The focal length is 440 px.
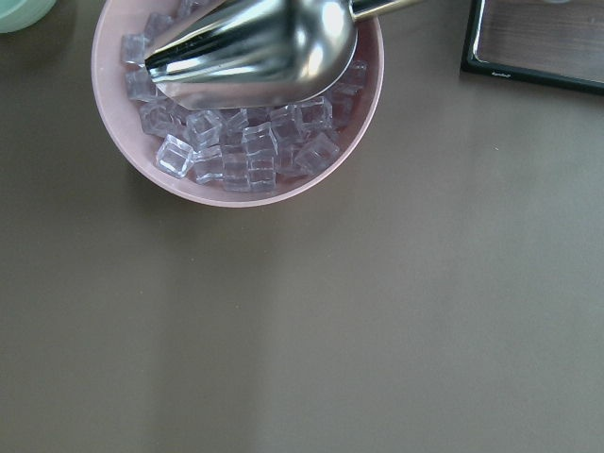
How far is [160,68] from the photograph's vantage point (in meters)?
0.319

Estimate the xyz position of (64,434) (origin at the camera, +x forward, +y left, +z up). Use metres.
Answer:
(0.389, 0.214, -0.188)

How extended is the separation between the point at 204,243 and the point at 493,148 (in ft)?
0.894

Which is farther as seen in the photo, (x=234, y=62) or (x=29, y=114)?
(x=29, y=114)

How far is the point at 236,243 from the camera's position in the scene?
0.392 m

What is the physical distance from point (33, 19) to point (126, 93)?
0.429ft

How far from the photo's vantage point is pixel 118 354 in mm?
391

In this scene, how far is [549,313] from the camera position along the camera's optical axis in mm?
385

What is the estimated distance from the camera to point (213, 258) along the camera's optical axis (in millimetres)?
392

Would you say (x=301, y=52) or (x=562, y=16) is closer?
(x=301, y=52)

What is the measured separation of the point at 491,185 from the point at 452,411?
20.3cm

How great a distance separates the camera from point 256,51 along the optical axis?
297mm

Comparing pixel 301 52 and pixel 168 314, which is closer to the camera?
pixel 301 52

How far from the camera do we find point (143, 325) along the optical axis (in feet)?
1.283

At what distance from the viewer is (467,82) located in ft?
1.290

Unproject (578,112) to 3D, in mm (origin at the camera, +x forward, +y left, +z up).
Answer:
(390, -247, 101)

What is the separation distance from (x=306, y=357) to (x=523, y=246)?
216mm

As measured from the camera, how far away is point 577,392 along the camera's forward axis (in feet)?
1.255

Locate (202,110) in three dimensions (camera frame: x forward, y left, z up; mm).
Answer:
(337, 78, 88)

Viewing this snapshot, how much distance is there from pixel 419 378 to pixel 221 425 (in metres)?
0.180

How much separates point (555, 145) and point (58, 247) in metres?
0.457
